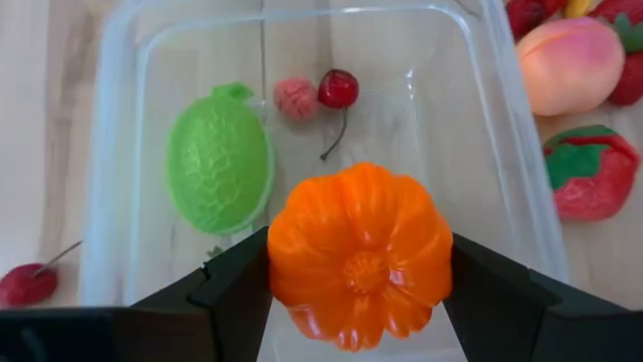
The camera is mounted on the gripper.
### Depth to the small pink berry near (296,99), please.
~18.4cm

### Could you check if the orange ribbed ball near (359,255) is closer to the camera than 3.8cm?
No

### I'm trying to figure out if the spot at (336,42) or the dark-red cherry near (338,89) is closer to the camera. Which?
The dark-red cherry near (338,89)

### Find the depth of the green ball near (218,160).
~14.1cm

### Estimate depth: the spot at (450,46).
~21.0cm

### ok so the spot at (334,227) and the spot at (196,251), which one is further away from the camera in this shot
The spot at (196,251)

